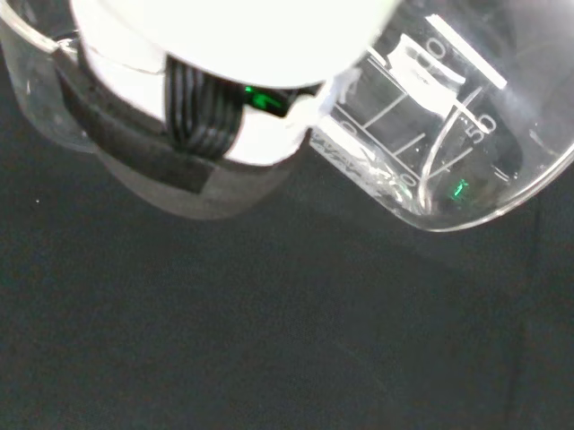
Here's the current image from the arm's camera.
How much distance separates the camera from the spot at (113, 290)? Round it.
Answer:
Around 0.24 m.
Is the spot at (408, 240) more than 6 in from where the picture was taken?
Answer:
Yep
